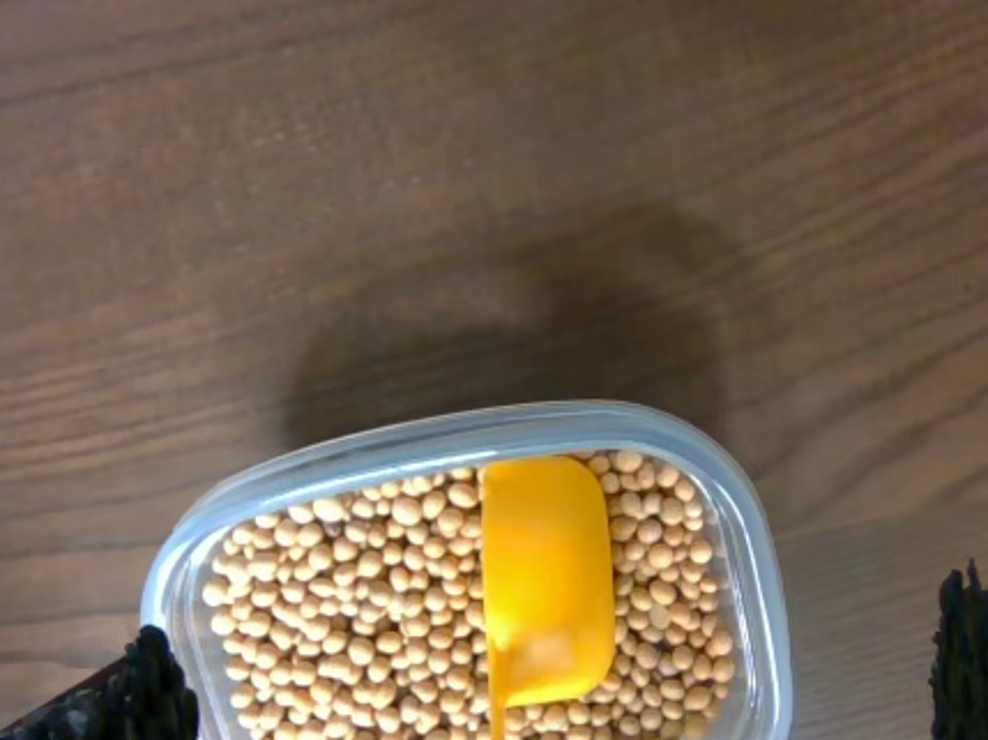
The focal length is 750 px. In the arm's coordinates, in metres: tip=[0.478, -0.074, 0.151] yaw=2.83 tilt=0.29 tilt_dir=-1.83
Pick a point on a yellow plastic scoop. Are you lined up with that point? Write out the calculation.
Yellow plastic scoop: pixel (544, 519)
Where the gripper would land: (542, 501)
Offset right in the picture ≈ 0.000 m
Offset up in the picture ≈ -0.004 m
Picture right, in the arm's axes = (cos(yaw), sin(yaw)) = (cos(2.83), sin(2.83)) = (-0.952, 0.307)
Picture up, in the arm's axes = (-sin(yaw), cos(yaw)) = (-0.307, -0.952)
Move = offset right × picture right + offset up × picture up = 0.000 × (-0.952, 0.307) + (-0.004) × (-0.307, -0.952) = (0.001, 0.004) m
Target = tip + move = (0.478, -0.074) + (0.001, 0.004) = (0.479, -0.070) m
Distance to move = √(0.001² + 0.004²) = 0.004 m
Lined up (within 0.02 m)? 0.004 < 0.02, so yes
